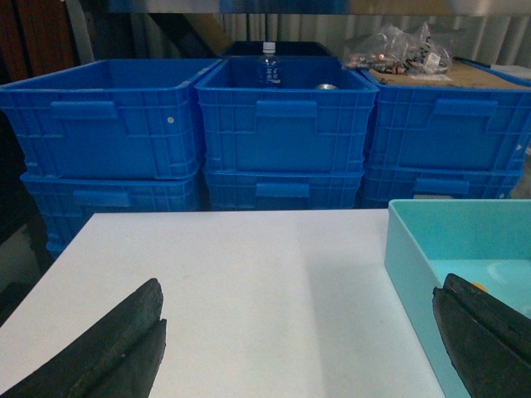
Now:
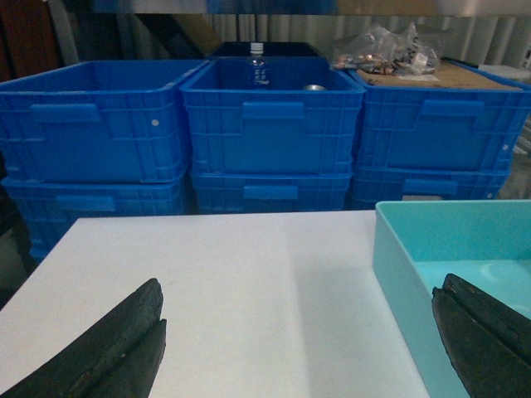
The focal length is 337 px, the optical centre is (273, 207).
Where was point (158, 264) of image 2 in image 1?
[171, 260]
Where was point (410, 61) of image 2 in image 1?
[422, 61]
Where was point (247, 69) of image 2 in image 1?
[259, 68]
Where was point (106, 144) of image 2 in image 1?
[122, 141]
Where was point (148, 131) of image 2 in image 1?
[163, 128]
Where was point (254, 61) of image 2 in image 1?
[266, 60]
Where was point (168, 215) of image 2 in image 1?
[182, 211]
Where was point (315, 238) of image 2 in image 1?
[327, 236]
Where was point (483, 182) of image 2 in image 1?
[495, 182]
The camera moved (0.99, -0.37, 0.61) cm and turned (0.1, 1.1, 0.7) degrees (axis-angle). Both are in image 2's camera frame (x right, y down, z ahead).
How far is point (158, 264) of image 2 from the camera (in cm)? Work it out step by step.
Match in image 1: (171, 260)
Lens distortion: small
Without the rotation = (171, 260) rotated by (-0.1, -1.1, -0.7) degrees = (165, 262)
Disparity in x = 165 - 158 = 7 px, too small to triangulate
Depth ≈ 49.0 cm
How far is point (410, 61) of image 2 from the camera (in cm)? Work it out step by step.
Match in image 1: (422, 61)
Lens distortion: small
Without the rotation = (422, 61) rotated by (-0.1, -1.1, -0.7) degrees = (412, 61)
Disparity in x = 412 - 410 = 2 px, too small to triangulate
Depth ≈ 78.1 cm
